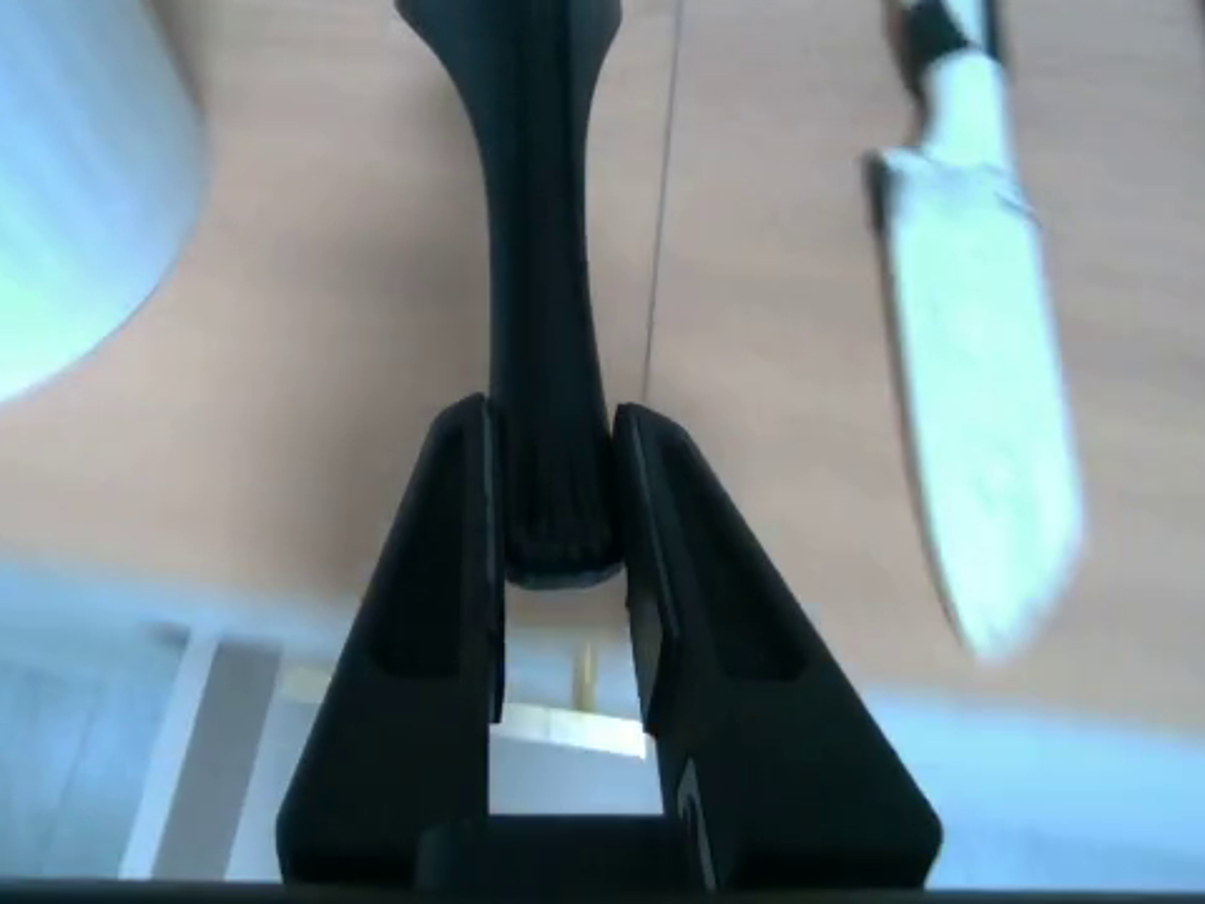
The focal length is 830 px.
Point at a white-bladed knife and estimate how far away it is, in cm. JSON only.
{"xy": [977, 430], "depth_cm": 24.1}
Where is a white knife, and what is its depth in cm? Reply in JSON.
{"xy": [977, 377], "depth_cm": 24.8}
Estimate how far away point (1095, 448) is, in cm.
24.7
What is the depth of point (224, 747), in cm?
54.0
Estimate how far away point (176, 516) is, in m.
0.24
